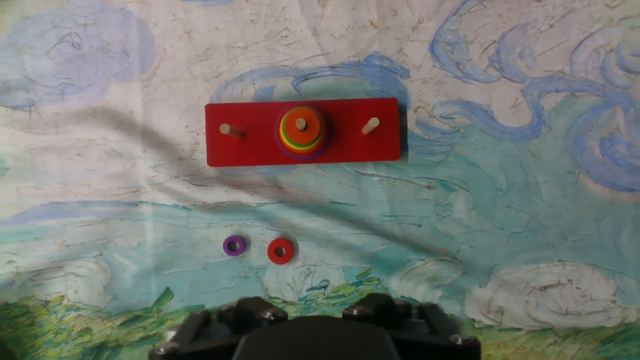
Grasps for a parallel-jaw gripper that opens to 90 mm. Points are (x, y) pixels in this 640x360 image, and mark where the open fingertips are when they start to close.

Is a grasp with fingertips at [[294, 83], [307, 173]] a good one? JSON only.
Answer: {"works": true}

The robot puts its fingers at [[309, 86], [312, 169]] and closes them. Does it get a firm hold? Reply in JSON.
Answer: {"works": true}

